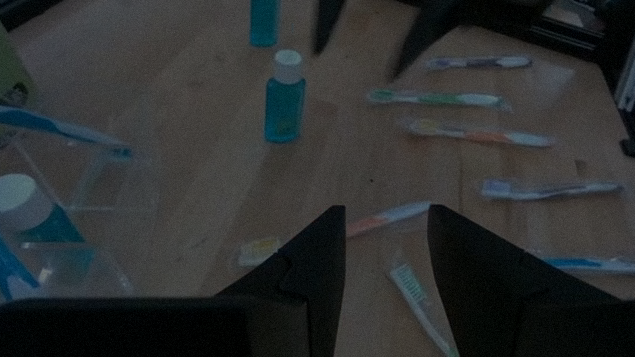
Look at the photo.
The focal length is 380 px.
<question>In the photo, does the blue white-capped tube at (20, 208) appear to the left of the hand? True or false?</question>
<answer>true</answer>
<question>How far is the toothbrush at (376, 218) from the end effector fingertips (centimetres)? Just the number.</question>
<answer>21.8</answer>
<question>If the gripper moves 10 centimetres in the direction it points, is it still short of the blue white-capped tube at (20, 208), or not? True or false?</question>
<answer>false</answer>
